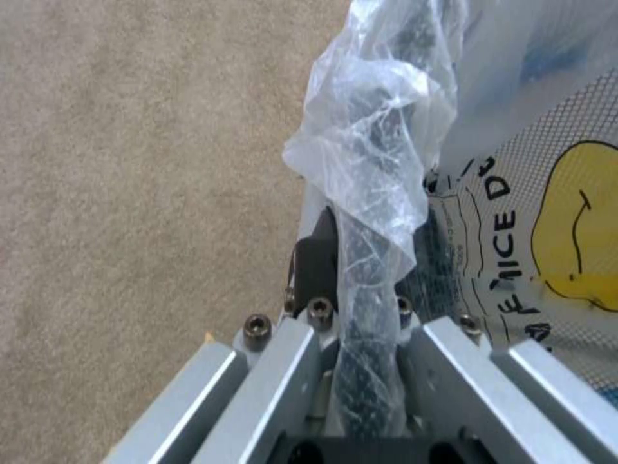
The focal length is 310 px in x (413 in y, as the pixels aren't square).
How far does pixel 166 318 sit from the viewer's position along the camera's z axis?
15.01 inches

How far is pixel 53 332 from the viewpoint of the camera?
14.11 inches

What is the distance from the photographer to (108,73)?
47.0 cm

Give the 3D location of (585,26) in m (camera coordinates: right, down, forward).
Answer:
(0.144, -0.081, 0.162)

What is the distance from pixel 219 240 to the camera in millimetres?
420

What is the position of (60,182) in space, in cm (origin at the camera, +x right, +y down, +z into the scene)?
(-32.5, -5.1, 41.1)

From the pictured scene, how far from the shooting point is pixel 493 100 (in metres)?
0.212

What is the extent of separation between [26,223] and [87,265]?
0.288 feet

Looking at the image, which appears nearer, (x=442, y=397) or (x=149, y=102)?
(x=442, y=397)

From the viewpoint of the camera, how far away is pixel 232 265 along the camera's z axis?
41.2 cm

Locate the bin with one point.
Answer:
(533,225)

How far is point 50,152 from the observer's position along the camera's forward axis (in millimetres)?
421

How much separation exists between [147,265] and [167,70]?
0.239 m

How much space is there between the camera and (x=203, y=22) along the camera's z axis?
0.530m

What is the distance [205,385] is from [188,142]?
1.395ft

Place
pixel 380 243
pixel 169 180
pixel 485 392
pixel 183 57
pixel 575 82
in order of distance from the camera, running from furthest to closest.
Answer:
pixel 183 57 → pixel 169 180 → pixel 575 82 → pixel 380 243 → pixel 485 392

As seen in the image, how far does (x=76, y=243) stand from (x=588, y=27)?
499 millimetres

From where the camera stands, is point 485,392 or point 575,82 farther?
point 575,82
